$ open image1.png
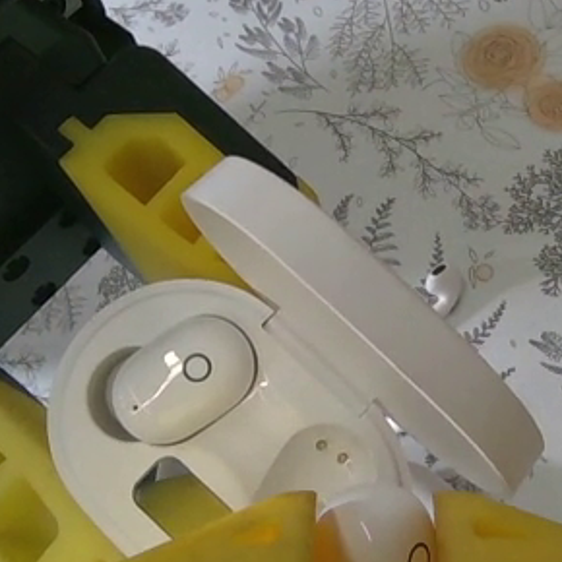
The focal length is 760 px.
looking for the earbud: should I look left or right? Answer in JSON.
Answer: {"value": "left"}
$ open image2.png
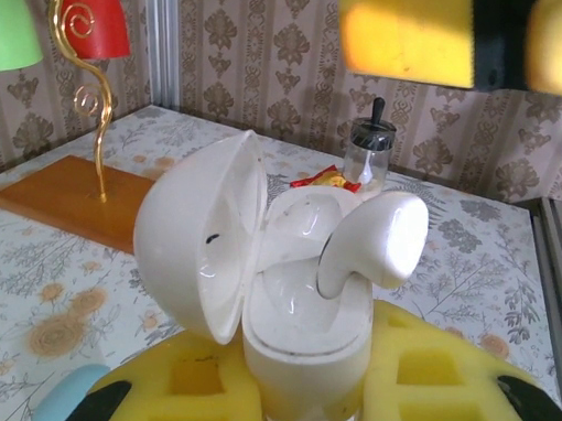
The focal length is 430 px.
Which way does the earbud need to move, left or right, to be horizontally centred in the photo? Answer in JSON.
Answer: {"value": "left"}
